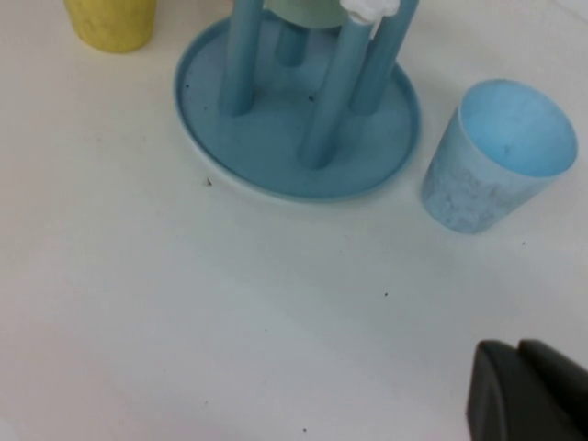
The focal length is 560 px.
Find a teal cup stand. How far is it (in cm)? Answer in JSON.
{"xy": [277, 105], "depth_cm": 42.6}
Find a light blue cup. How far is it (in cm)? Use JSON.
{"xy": [509, 142], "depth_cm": 39.0}
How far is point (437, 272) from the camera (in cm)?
38.4
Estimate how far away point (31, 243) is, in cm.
33.6
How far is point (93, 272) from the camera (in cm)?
33.5
